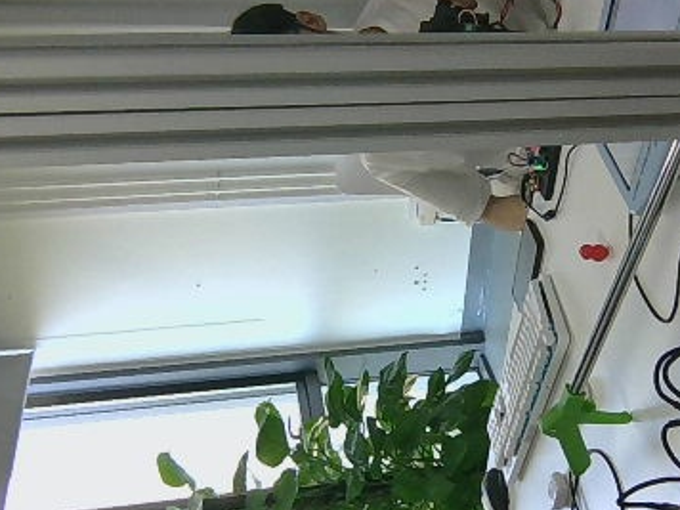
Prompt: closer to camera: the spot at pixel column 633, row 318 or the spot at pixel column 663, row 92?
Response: The spot at pixel column 663, row 92

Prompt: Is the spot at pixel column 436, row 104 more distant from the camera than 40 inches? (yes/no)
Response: No

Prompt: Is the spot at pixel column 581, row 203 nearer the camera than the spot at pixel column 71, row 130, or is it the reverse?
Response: The spot at pixel column 71, row 130

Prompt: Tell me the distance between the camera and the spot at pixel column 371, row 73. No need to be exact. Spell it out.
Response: Nineteen inches

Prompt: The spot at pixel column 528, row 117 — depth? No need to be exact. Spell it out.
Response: Twenty inches

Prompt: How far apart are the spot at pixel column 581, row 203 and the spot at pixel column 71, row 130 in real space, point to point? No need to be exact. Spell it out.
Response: Thirty-three inches

